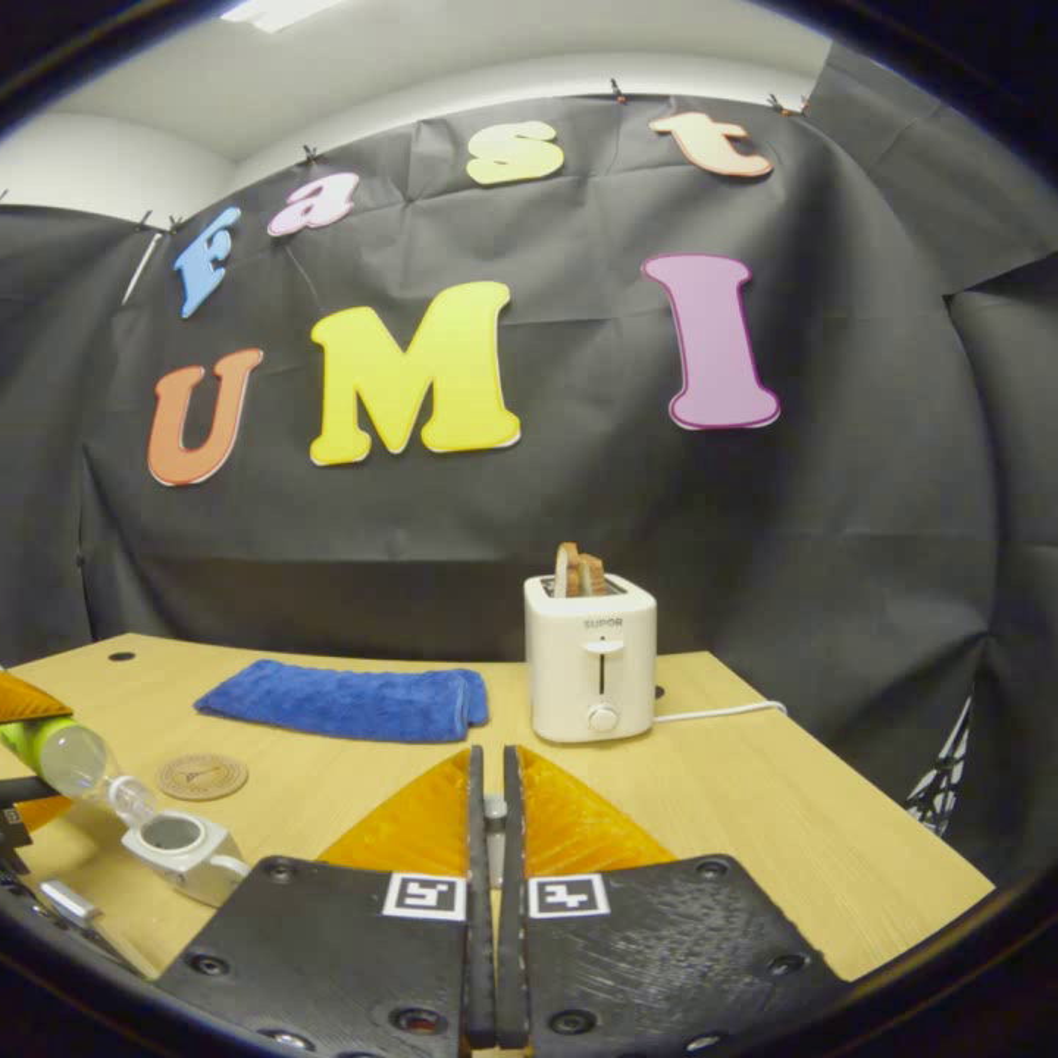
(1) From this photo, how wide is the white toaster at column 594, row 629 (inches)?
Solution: 4.7
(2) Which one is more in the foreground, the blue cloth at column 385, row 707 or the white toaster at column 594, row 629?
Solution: white toaster
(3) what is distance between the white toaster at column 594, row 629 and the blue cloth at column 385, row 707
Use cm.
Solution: 26.7
